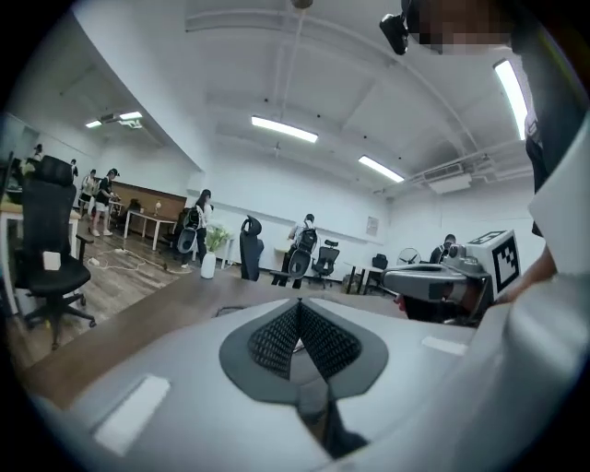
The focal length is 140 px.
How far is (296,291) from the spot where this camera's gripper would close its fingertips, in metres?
0.648

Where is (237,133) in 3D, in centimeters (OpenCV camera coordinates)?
(-145.9, -242.2, 281.8)

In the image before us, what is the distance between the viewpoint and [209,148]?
278.7 cm

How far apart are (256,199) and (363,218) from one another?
123.05 inches

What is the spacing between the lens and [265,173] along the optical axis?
3.366 m

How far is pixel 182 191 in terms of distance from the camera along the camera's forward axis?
287.8 cm

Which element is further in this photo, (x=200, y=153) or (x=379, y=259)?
(x=379, y=259)

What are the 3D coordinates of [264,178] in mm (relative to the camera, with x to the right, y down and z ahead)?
(-844, -1379, 3364)

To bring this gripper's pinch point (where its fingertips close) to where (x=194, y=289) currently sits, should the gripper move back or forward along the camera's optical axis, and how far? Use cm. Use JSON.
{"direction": "forward", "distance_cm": 32.1}

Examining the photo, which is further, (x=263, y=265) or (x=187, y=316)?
(x=263, y=265)

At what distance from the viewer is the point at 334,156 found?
3.173 metres

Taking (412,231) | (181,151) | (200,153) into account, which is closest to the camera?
(181,151)

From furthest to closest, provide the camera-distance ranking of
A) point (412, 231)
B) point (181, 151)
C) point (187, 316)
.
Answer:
point (412, 231), point (181, 151), point (187, 316)

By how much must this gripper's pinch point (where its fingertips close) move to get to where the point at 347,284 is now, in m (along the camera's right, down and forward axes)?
(1.315, 1.334, 3.344)

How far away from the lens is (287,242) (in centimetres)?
352.2

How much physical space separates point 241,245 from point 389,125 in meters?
3.152

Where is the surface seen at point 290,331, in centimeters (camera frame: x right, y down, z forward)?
(-0.5, 7.3, 9.0)

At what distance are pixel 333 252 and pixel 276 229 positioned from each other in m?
1.521

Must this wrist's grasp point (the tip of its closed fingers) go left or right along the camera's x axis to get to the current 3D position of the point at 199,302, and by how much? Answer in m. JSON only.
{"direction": "left", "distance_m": 0.325}

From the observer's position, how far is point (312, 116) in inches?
91.25

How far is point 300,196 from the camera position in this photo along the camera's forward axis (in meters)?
3.570

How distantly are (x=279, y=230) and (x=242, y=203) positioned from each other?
1153mm

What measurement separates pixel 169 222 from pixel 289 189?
312.9 centimetres

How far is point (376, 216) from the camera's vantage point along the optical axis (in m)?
4.097

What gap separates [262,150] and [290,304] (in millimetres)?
3993

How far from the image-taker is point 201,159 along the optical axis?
2.603 m
